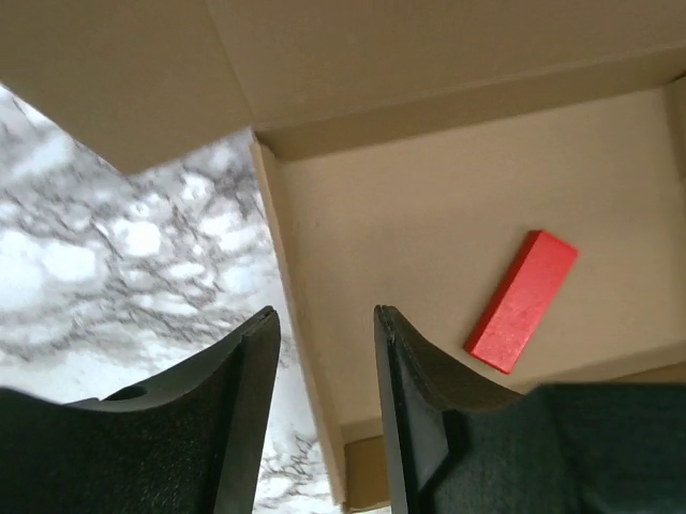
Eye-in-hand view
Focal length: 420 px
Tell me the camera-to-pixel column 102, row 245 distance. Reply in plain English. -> 0.250 m or so.
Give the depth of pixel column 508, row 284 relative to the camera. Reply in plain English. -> Around 0.247 m.
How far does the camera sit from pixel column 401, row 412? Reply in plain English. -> It's 0.082 m away.
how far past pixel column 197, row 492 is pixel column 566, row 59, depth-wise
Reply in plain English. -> That's about 0.125 m.
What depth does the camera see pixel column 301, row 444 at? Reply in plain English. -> About 0.262 m.
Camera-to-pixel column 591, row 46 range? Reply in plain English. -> The camera is 0.188 m from pixel column 591, row 46.
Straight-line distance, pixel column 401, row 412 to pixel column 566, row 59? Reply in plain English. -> Just about 0.190 m.
